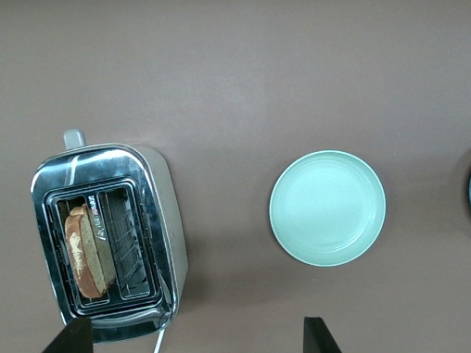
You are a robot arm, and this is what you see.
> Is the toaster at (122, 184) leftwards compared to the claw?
yes
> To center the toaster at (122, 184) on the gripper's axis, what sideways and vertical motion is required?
left: 0.110 meters, then up: 0.044 meters
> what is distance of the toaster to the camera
approximately 0.433 meters
